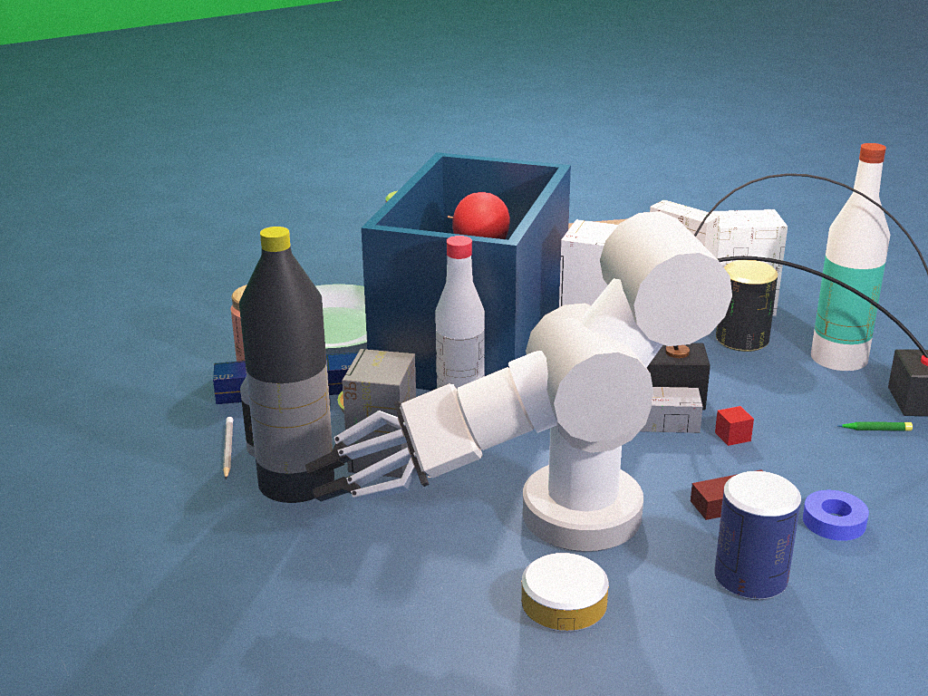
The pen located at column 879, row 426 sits 4.8 ft from the camera.
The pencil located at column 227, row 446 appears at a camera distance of 4.7 ft.
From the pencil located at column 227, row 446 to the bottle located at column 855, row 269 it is 2.7 ft.
